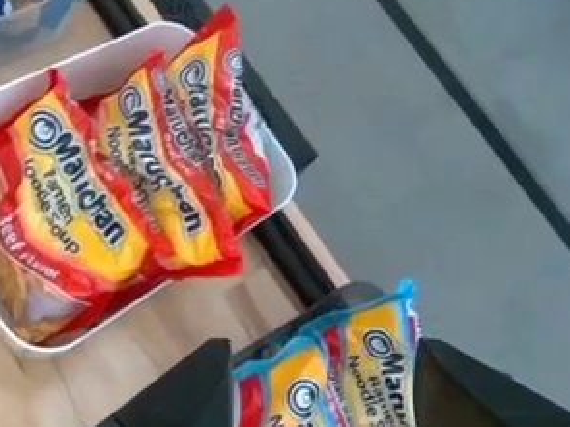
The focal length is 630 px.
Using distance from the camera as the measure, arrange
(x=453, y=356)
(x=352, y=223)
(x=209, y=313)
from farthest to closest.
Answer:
(x=352, y=223)
(x=209, y=313)
(x=453, y=356)

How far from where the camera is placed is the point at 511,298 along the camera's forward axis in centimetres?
161.4

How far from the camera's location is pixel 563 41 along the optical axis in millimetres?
2160

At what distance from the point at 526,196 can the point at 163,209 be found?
64.32 inches

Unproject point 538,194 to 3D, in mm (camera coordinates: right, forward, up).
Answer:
(729, 1814, 53)

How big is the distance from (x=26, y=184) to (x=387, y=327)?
0.224 meters

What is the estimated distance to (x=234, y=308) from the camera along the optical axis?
0.439 m

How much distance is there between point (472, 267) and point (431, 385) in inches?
62.19

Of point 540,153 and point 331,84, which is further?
point 540,153

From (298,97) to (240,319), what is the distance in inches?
47.07

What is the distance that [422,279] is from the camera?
151.3cm

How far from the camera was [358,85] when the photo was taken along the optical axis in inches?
65.99

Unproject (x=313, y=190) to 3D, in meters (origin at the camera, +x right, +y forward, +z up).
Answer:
(0.068, 1.481, 0.052)

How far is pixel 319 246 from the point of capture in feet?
1.545

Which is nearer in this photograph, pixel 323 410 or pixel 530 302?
pixel 323 410

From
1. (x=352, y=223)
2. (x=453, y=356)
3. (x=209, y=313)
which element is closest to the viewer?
(x=453, y=356)

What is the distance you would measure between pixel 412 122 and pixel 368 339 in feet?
4.593

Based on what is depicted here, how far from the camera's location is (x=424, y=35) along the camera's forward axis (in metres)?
1.868

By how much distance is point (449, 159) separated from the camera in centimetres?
171.7

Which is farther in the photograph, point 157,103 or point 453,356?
point 157,103

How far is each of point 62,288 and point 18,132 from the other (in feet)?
0.302

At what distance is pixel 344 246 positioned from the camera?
1.452 metres

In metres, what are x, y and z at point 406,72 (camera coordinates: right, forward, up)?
(0.339, 1.775, 0.390)
